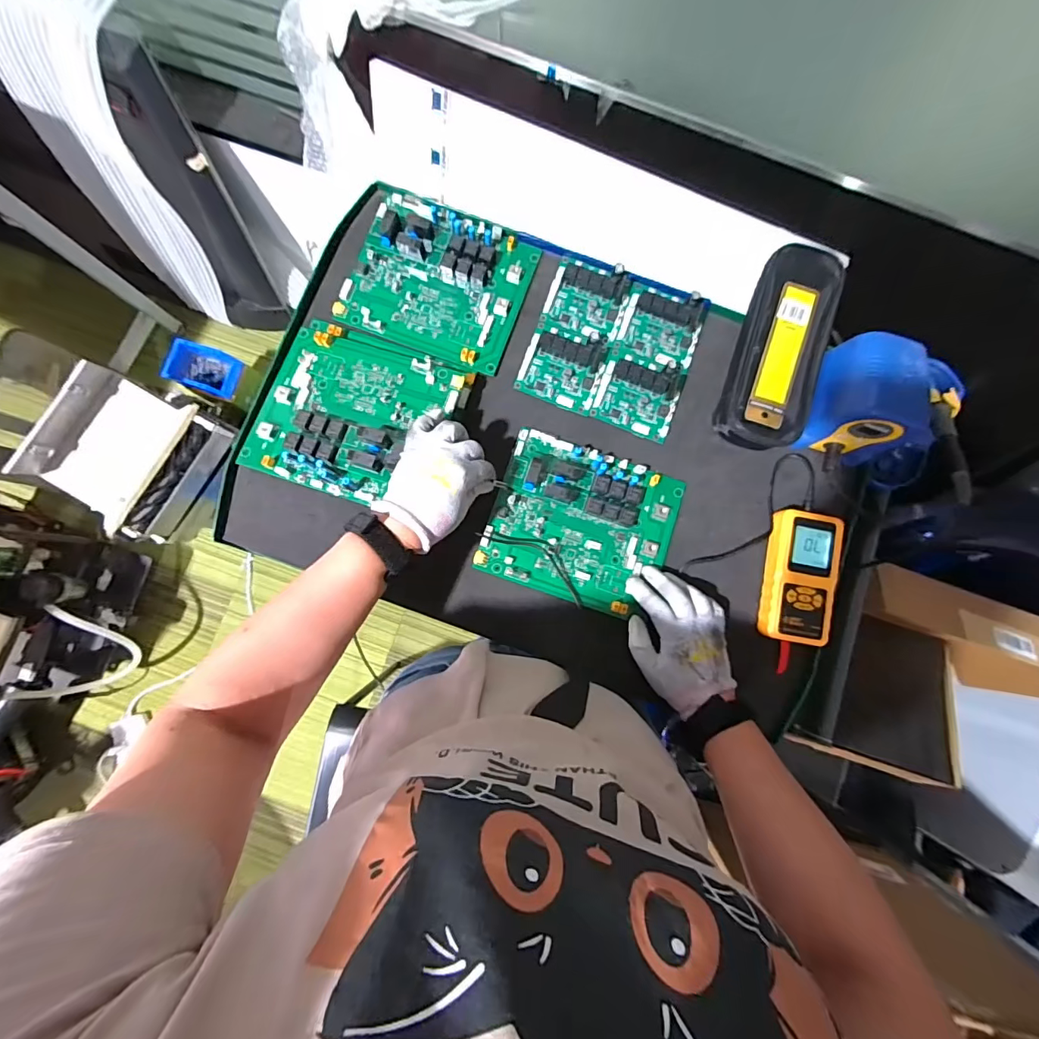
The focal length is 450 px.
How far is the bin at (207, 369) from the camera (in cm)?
115.7
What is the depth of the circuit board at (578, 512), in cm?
50.3
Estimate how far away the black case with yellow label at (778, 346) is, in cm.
51.9
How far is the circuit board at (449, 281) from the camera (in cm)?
53.5
